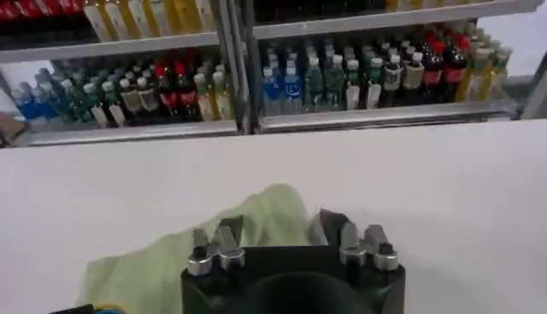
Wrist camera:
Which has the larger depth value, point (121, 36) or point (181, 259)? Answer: I think point (121, 36).
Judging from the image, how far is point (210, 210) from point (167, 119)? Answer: 98 cm
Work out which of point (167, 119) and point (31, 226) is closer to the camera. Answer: Point (31, 226) is nearer.
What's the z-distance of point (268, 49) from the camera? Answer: It's 111 cm away.
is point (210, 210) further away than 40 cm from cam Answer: no
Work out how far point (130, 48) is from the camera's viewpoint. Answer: Point (130, 48) sits about 95 cm away.
